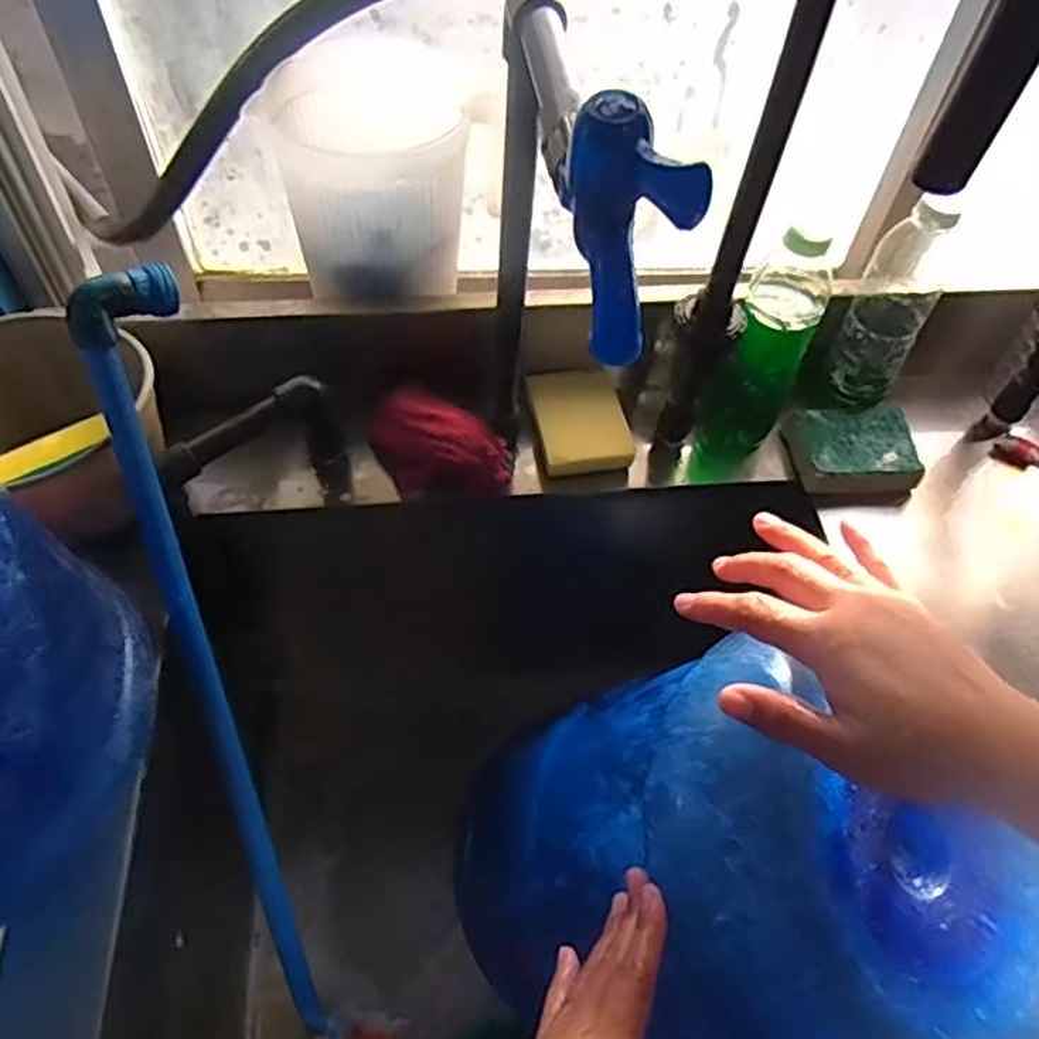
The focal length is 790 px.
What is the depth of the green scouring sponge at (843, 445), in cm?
68.4
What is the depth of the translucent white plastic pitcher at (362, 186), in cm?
61.5
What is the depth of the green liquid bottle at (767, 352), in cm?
66.9
